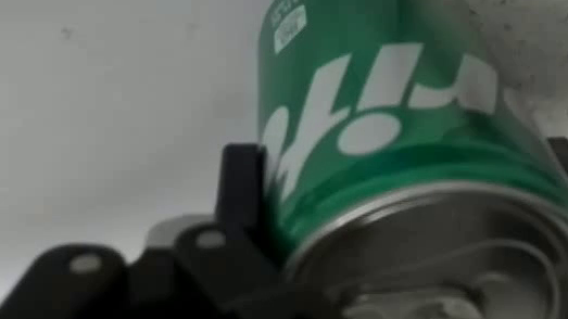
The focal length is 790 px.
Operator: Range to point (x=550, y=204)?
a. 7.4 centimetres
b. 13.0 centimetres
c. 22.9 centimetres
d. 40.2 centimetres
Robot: b
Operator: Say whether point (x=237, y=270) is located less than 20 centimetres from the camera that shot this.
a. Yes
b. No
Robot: a
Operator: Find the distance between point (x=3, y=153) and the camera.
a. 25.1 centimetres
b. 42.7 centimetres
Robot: a
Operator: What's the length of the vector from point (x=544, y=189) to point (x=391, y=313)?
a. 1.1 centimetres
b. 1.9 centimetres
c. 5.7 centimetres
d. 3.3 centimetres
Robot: d
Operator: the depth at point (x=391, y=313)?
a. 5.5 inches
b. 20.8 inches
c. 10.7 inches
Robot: a
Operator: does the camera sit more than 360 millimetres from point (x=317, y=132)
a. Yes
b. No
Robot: b
